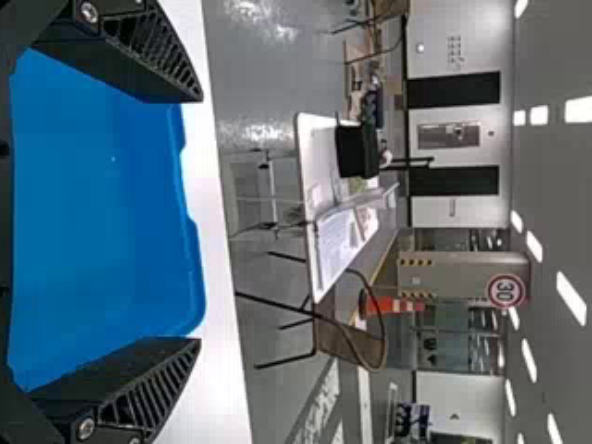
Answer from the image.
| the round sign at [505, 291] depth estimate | 192 in |
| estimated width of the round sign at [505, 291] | 18 in |
